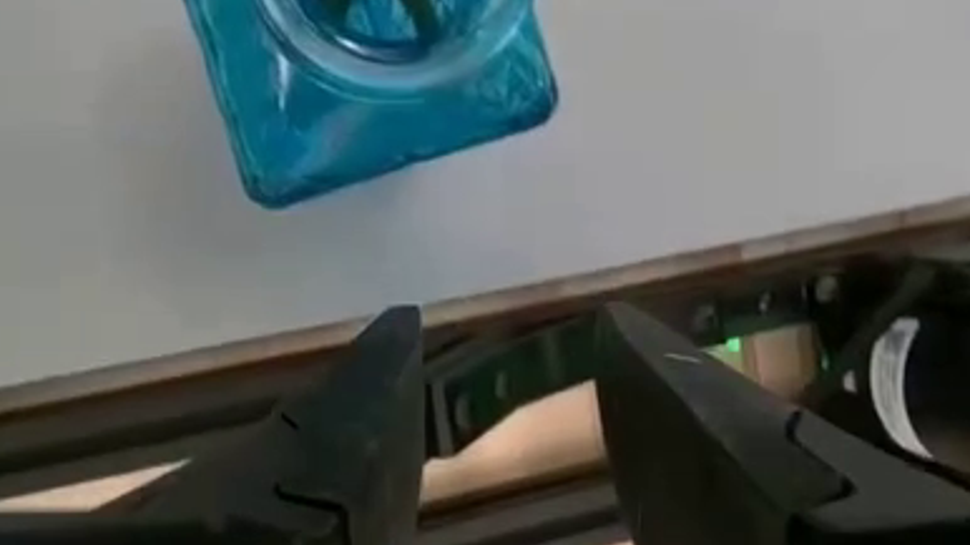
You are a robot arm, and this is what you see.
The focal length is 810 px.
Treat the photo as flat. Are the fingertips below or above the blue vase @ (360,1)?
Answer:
below
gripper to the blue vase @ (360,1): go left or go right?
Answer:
left
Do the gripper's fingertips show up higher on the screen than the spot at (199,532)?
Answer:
yes
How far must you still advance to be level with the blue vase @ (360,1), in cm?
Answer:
5.4
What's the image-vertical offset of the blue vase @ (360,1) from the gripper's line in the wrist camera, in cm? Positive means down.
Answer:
-3.9
